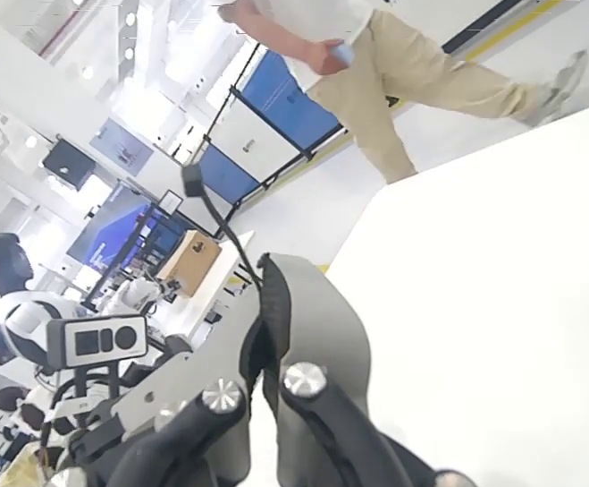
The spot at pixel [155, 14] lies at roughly 5.78 m from the camera.
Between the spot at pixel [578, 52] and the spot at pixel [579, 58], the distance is 0.06 m.
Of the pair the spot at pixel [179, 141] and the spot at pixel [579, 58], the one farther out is the spot at pixel [179, 141].
